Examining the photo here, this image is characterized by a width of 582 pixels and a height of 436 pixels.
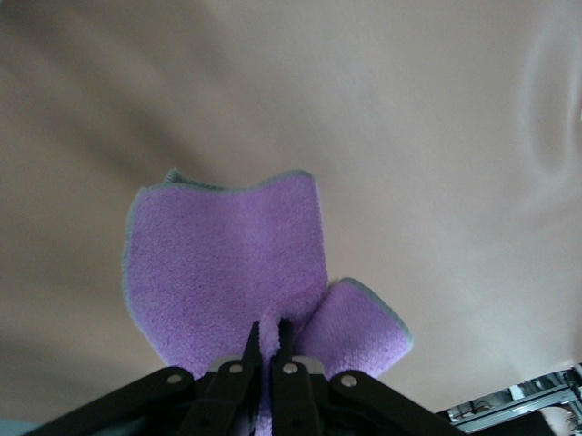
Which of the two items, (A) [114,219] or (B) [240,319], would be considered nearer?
(B) [240,319]

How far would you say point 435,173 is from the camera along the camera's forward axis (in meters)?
0.464

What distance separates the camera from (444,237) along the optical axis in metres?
0.565

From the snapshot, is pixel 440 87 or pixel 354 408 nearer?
pixel 354 408

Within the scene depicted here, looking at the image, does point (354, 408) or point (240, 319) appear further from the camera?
point (240, 319)

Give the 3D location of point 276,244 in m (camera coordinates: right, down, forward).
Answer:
(-0.008, 0.011, 0.177)

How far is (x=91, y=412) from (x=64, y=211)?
37.3 cm

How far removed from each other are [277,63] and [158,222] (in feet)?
0.698

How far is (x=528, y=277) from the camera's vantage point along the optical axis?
2.340 feet

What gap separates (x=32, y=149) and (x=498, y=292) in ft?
2.694

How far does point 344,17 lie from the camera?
1.020 ft

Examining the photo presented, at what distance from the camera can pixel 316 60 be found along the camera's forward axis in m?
0.333

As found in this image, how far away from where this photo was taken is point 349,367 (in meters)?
0.148

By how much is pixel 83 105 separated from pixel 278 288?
281 mm

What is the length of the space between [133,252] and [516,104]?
17.34 inches

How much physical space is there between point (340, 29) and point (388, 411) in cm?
31.7

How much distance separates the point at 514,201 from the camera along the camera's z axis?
0.532 metres

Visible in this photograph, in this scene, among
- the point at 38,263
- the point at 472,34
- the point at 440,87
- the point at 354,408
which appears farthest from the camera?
the point at 38,263

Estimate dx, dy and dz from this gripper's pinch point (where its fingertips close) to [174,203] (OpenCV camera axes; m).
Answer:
(-0.055, -0.072, 0.029)

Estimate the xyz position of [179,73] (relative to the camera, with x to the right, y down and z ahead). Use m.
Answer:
(-0.104, -0.135, 0.318)

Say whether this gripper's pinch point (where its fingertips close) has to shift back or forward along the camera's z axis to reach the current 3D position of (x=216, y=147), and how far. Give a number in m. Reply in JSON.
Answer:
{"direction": "forward", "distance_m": 0.213}

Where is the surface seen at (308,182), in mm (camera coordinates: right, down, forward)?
(8, -22, 194)

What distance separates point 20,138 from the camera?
0.332 m

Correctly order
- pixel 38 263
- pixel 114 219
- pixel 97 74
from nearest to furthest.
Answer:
1. pixel 97 74
2. pixel 114 219
3. pixel 38 263

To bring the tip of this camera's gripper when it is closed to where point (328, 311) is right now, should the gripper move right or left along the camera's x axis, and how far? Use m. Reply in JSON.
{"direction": "right", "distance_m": 0.026}

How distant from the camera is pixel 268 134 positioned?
14.91 inches

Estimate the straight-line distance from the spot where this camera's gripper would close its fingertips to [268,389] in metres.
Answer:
0.039
